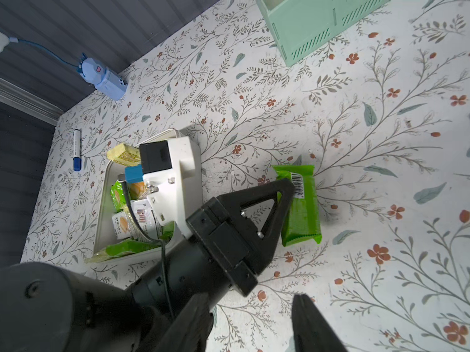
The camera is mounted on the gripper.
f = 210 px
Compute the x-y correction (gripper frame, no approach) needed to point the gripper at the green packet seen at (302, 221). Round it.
Right 0.05m, down 0.04m

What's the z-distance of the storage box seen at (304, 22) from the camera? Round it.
0.30m

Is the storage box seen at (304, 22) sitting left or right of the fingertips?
Right

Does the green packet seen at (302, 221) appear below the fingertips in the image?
No

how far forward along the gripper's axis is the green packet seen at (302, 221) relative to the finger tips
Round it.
0.12m

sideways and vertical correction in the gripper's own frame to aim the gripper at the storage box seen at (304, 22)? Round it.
Right 0.07m, up 0.15m

